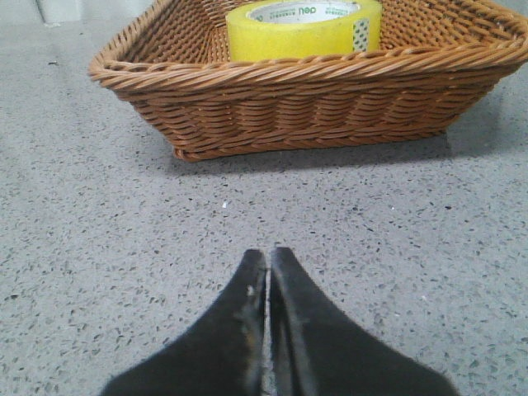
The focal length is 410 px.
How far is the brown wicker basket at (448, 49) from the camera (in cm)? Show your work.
Real size ~ 20.6 cm
Opposite edges: (95, 80), (498, 80)
Apparent size = 498 - 95 = 403 px
Distance from the camera = focal length * real size / apparent size = 410 * 20.6 / 403 = 21.0 cm
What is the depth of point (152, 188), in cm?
24.1
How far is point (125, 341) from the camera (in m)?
0.158
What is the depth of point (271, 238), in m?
0.198
